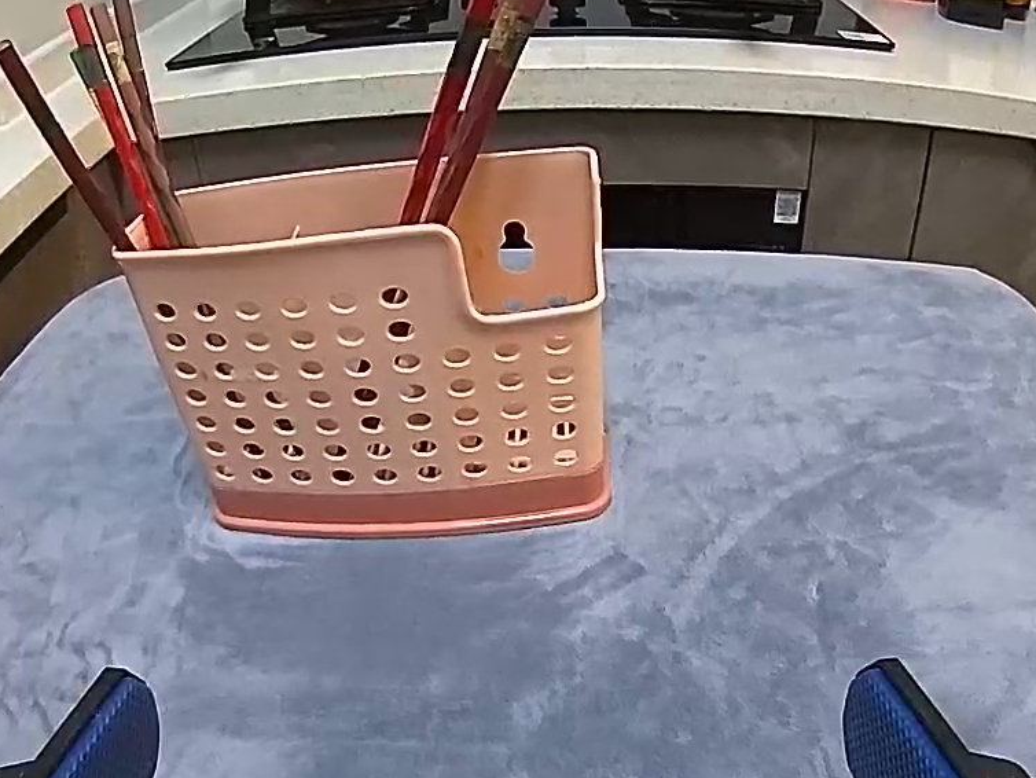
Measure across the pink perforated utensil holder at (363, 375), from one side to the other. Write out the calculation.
Real size ≈ 15.8 cm
Edges: (352, 169), (388, 535)
Apparent size = sqrt((388 - 352)^2 + (535 - 169)^2) = 368 px
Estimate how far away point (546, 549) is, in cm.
35.8
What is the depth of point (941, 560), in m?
0.330
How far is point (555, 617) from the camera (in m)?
0.330
